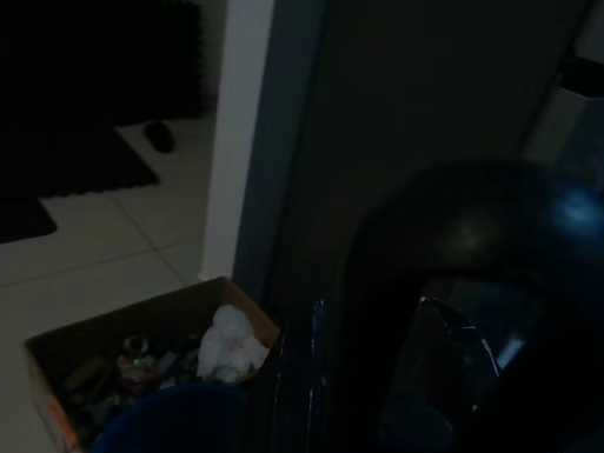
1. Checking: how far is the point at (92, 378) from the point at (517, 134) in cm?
About 89.9 cm, straight-line.
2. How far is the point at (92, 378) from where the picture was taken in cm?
It's 97.7 cm away.
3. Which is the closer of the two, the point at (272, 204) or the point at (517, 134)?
The point at (517, 134) is nearer.
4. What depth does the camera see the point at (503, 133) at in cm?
Approximately 68.4 cm.
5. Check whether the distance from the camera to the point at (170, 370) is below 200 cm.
Yes.
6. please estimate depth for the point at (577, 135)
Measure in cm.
Maybe 63.6 cm.
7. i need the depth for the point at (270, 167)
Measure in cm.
102.6 cm from the camera.
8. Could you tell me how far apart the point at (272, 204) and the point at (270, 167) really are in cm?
About 9.6 cm.
